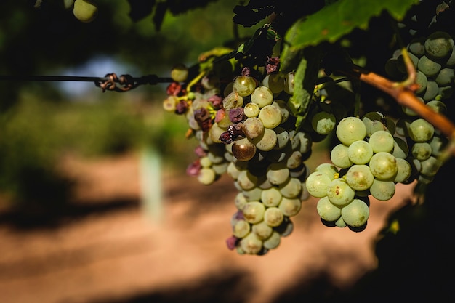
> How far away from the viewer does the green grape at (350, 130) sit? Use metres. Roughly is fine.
Maybe 0.30 metres.
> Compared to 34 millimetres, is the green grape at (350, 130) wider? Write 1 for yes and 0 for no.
0
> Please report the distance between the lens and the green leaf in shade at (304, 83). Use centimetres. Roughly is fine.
Depth: 28 centimetres.
